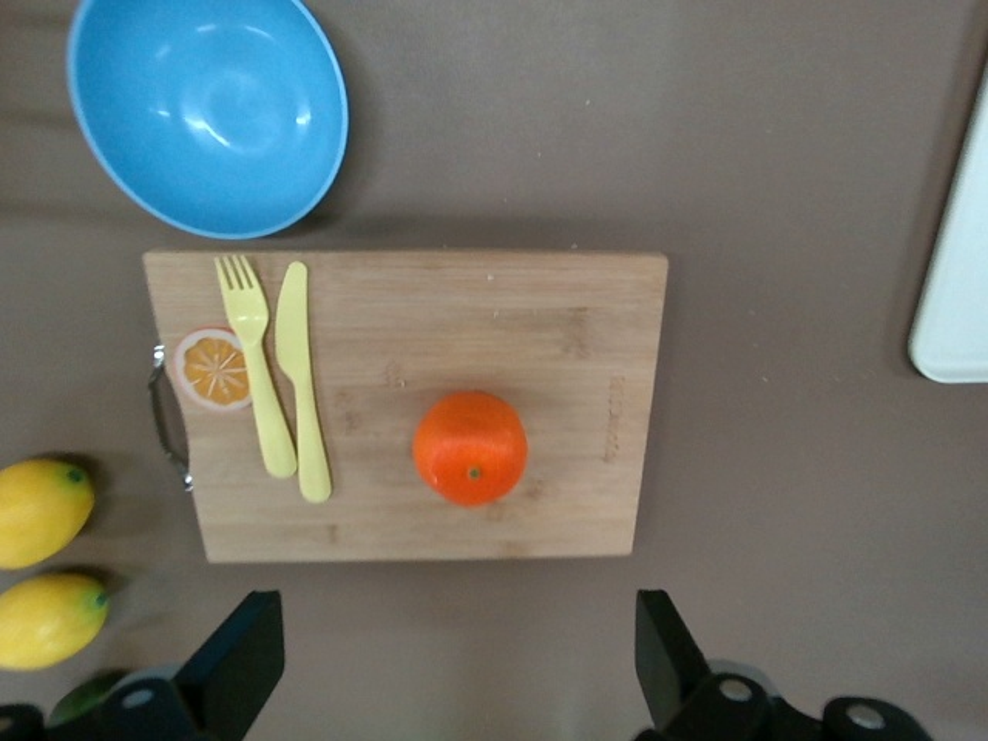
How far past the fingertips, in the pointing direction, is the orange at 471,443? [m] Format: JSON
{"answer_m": 0.207}
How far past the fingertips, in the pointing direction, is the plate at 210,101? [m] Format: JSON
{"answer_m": 0.186}
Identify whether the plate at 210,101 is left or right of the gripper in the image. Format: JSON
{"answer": "left"}
